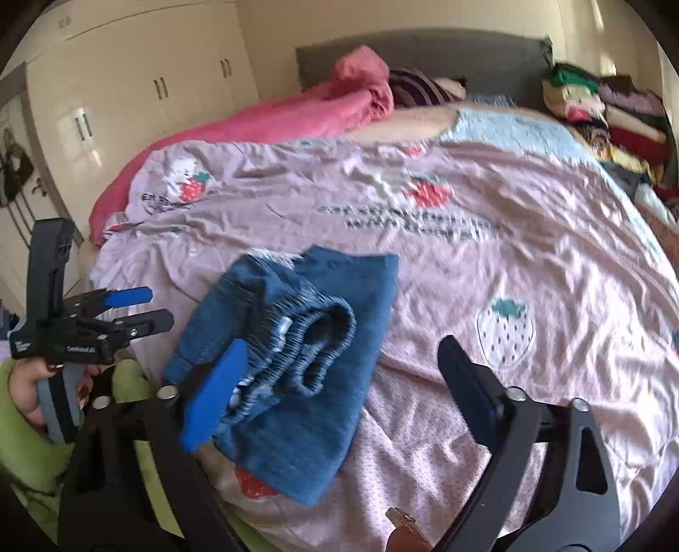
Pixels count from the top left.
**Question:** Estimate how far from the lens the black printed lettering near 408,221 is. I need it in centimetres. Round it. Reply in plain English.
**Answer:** In camera coordinates, the black printed lettering near 408,221 has a depth of 34 centimetres.

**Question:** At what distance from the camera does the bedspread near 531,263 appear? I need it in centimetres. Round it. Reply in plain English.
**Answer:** Relative to the camera, the bedspread near 531,263 sits at a depth of 24 centimetres.

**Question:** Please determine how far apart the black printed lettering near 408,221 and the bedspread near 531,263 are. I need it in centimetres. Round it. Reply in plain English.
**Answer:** The distance from the black printed lettering near 408,221 to the bedspread near 531,263 is 17 centimetres.

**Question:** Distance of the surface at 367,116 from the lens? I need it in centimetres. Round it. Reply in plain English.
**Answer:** From the viewpoint of this photo, the surface at 367,116 is 92 centimetres away.

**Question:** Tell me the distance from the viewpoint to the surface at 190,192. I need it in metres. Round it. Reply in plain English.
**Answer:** The surface at 190,192 appears at a camera distance of 0.56 metres.

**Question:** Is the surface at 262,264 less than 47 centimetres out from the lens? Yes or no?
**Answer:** Yes.

